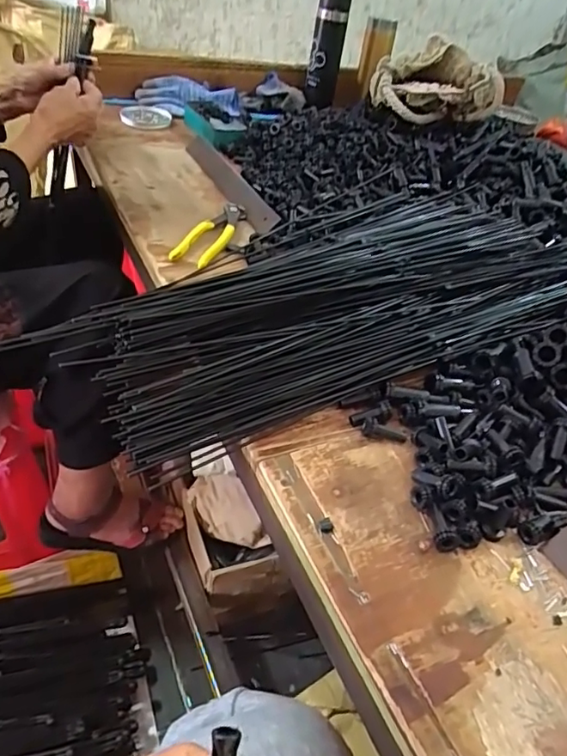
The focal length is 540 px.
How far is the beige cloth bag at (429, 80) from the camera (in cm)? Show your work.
Opposite edges: (370, 80), (504, 80)
Real span parallel to the image plane ≈ 26.0 cm
Apparent span = 504 - 370 = 134 px
Distance = focal length × real span / apparent span = 540 × 26.0 / 134 = 104.8 cm
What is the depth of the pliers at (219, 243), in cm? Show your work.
Opposite edges: (232, 203), (173, 263)
Real span parallel to the image plane ≈ 10.8 cm
Apparent span = √((232 - 173)² + (263 - 203)²) = 84 px
Distance = focal length × real span / apparent span = 540 × 10.8 / 84 = 69.4 cm
